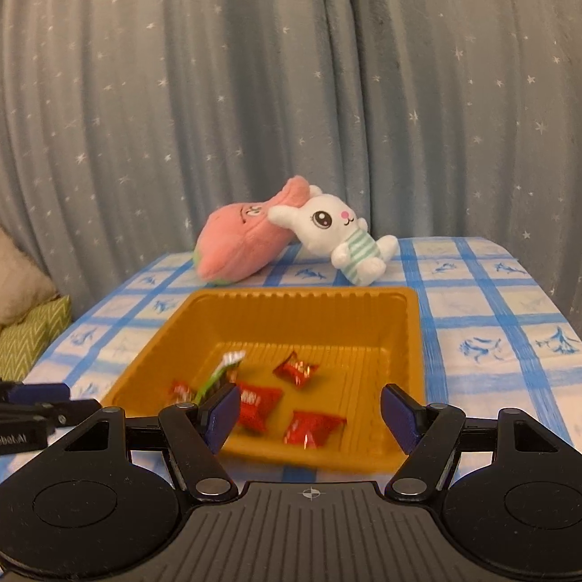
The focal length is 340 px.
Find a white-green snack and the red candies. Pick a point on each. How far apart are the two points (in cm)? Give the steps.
White-green snack: at (221, 374), depth ~ 33.1 cm
Red candies: at (295, 369), depth ~ 33.4 cm
Offset in the image plane ~ 7.6 cm
Depth offset = 33.4 - 33.1 = 0.3 cm
Total distance = sqrt(offset in the image plane**2 + depth offset**2) = sqrt(7.6**2 + 0.3**2) = 7.6 cm
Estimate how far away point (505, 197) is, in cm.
64.6
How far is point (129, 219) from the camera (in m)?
0.820
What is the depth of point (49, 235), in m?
0.882
